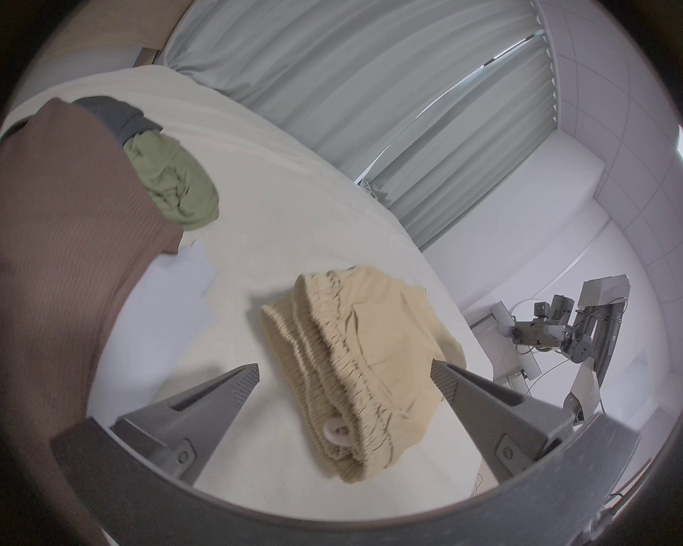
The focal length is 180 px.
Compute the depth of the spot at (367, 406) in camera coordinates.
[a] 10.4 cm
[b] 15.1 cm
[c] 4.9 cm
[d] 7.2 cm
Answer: a
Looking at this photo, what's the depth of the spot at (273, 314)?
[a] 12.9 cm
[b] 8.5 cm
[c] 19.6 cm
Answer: a
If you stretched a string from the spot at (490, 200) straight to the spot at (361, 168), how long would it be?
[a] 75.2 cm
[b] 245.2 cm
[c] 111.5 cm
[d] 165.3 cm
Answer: d
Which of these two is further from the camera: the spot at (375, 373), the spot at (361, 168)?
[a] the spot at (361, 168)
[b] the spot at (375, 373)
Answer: a
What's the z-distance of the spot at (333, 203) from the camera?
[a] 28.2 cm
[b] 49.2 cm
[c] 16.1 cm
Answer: b
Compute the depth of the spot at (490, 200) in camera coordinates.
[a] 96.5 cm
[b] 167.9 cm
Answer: b
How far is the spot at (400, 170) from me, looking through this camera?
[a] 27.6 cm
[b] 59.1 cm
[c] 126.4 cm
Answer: c
